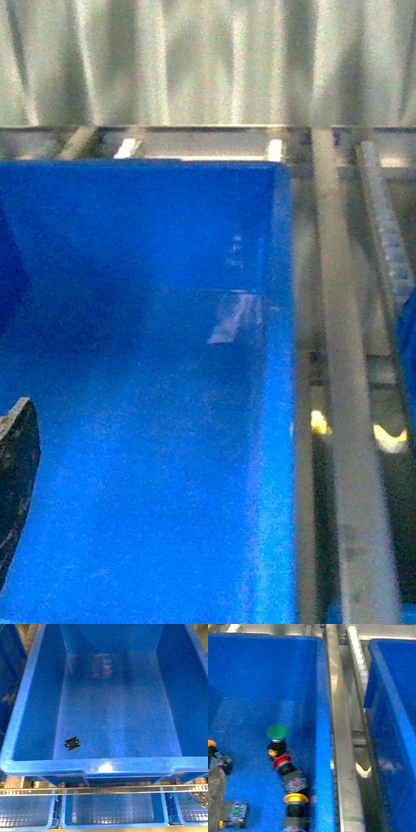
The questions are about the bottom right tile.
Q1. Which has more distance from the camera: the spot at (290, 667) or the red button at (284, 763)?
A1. That would be the spot at (290, 667).

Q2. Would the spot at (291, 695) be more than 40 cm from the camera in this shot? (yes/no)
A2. Yes

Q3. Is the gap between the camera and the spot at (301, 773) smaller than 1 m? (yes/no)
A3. Yes

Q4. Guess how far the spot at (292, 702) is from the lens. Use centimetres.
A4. Maybe 65.3 cm.

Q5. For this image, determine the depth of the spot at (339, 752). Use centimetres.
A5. 50.3 cm from the camera.

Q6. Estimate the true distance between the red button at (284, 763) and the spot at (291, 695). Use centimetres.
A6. That's roughly 23.5 cm.

